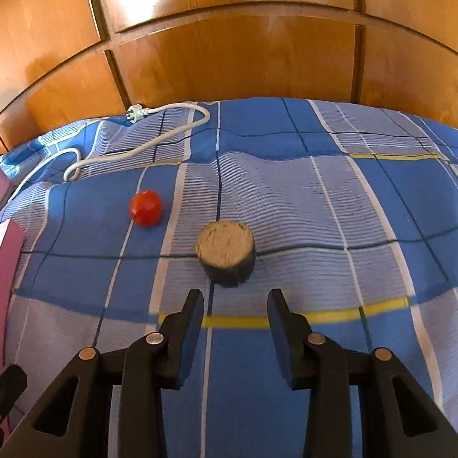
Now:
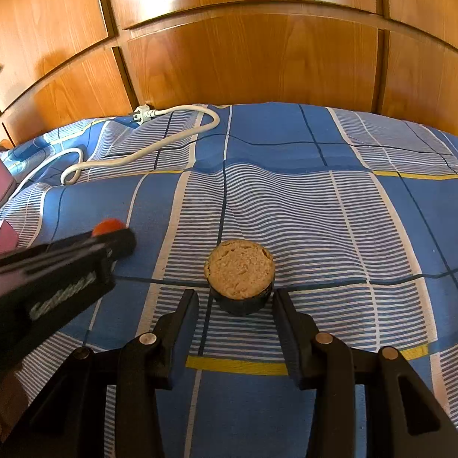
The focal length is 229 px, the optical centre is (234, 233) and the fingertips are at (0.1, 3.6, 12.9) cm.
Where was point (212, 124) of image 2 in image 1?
[204, 120]
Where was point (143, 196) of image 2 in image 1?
[146, 186]
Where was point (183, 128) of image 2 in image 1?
[176, 124]
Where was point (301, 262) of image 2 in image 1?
[286, 232]
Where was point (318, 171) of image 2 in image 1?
[301, 156]
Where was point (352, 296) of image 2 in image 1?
[333, 258]
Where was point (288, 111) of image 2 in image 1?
[271, 105]
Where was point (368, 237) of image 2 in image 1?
[346, 210]
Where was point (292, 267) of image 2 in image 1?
[280, 236]
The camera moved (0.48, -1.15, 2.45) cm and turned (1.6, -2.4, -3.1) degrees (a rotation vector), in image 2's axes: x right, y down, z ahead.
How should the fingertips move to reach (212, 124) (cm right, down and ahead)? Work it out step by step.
Same point in image 1: (204, 120)
Lens distortion: too large to triangulate
Depth by eye ≈ 21.8 cm
Right of the camera ≈ -2.3 cm
Down from the camera ≈ -11.3 cm
Offset = (right, down, depth) - fingertips = (-2.3, -11.3, 21.8) - (0.1, 3.6, 12.9) = (-2.4, -14.9, 8.9) cm
Between the fingers? no
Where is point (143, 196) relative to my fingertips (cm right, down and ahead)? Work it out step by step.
Same point in image 1: (146, 186)
Lens distortion: small
Without the rotation = (146, 186) rotated by (-1.6, 2.4, 3.1) degrees = (160, 189)
Shift in x = 160 - 143 = 17 px
Pixels from centre = 160 - 234 = -74 px
Depth = (focal length * move right - pixels from centre * move ahead) / shift = (229 * 0.48 - (-74) * 2.45) / 17 = (109.92 - (-181.3)) / 17 = 291.22 / 17 = 17.1 cm
Right of the camera ≈ -7.3 cm
Down from the camera ≈ -3.0 cm
Offset = (right, down, depth) - fingertips = (-7.3, -3.0, 17.1) - (0.1, 3.6, 12.9) = (-7.4, -6.6, 4.2) cm
Between the fingers? no
